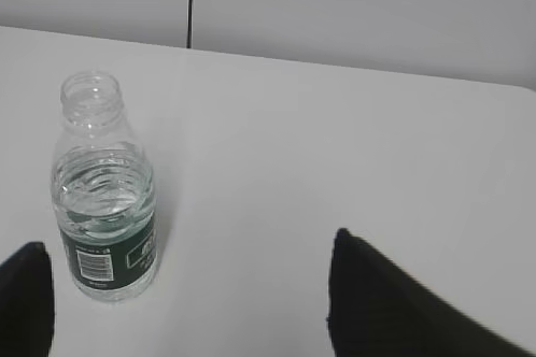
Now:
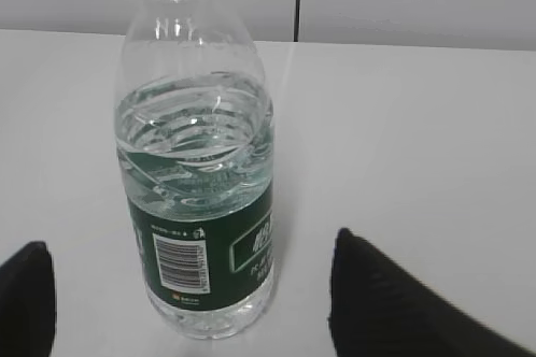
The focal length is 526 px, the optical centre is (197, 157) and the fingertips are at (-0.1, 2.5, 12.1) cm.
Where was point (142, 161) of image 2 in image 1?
[71, 215]
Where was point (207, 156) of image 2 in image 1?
[113, 213]
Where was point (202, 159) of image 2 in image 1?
[109, 215]
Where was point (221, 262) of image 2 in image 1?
[121, 264]
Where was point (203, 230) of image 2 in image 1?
[109, 249]
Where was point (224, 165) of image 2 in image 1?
[123, 214]
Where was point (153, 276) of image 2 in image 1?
[75, 270]
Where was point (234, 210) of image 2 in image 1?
[130, 236]
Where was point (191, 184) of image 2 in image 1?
[102, 226]
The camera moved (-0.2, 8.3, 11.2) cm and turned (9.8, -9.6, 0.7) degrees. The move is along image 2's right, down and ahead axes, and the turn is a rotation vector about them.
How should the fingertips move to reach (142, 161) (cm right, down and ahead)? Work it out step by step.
Same point in image 1: (71, 215)
Lens distortion: small
Without the rotation = (71, 215) rotated by (-9.8, 9.6, -0.7) degrees = (160, 307)
Shift in y = 307 − 161 = 146 px
Pixels from centre = 307 − 157 = 150 px
Depth = (focal length × move down − pixels from centre × move ahead) ÷ shift = (526 × 8.3 − 150 × 11.2) ÷ 146 = (4365.8 − 1680) ÷ 146 = 2685.8 ÷ 146 = 18.4 cm
Right of the camera = (x − centre x) × depth ÷ focal length = (142 − 197) × 18.4 ÷ 526 = -1.9 cm
Down from the camera = (y − centre y) × depth ÷ focal length = (161 − 157) × 18.4 ÷ 526 = 0.1 cm
From the fingertips = (right, down, depth) − fingertips = (-1.9, 0.1, 18.4) − (-0.1, 2.5, 12.1) = (-1.8, -2.4, 6.3) cm
Is that point where the fingertips would close? no
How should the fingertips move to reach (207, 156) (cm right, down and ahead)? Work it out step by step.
Same point in image 1: (113, 213)
Lens distortion: small
Without the rotation = (113, 213) rotated by (-9.8, 9.6, -0.7) degrees = (202, 306)
Shift in y = 306 − 156 = 150 px
Pixels from centre = 306 − 157 = 149 px
Depth = (focal length × move down − pixels from centre × move ahead) ÷ shift = (526 × 8.3 − 149 × 11.2) ÷ 150 = (4365.8 − 1668.8) ÷ 150 = 2697 ÷ 150 = 18.0 cm
Right of the camera = (x − centre x) × depth ÷ focal length = (207 − 197) × 18.0 ÷ 526 = 0.3 cm
Down from the camera = (y − centre y) × depth ÷ focal length = (156 − 157) × 18.0 ÷ 526 = 0.0 cm
From the fingertips = (right, down, depth) − fingertips = (0.3, 0.0, 18.0) − (-0.1, 2.5, 12.1) = (0.4, -2.5, 5.9) cm
Is that point where the fingertips would close? no
